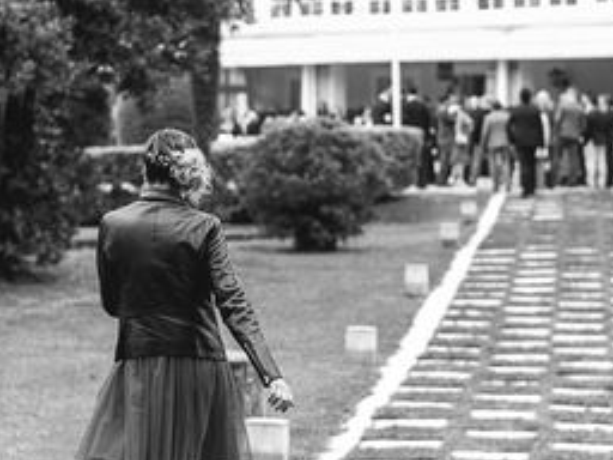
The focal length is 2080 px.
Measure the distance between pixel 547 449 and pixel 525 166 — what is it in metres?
20.8

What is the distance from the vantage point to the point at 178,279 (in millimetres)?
7130

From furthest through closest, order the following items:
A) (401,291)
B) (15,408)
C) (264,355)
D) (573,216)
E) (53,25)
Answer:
1. (573,216)
2. (401,291)
3. (53,25)
4. (15,408)
5. (264,355)

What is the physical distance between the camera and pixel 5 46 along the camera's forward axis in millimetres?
17989

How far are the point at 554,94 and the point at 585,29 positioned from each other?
4277 millimetres

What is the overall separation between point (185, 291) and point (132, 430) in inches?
20.0

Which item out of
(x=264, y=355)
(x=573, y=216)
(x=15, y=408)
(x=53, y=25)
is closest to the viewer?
(x=264, y=355)

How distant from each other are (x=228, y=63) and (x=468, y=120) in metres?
11.4

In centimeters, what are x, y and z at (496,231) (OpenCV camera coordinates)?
(247, 2, 2713)

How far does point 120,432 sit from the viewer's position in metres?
7.13

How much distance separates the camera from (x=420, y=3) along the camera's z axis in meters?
42.4

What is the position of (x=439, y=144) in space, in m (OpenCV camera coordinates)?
(2.38, -1.52, 37.44)

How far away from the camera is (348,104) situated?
4581cm

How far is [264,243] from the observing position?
2679cm

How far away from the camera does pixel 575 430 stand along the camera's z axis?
12.4m

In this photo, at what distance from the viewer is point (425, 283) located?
2040 centimetres

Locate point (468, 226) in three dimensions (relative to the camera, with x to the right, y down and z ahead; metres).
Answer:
(2.19, -0.05, 28.28)

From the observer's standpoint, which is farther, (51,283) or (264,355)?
(51,283)

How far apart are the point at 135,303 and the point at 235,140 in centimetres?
2658

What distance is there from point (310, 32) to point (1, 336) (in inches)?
1114

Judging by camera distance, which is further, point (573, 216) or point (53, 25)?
point (573, 216)

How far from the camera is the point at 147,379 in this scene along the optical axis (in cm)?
712
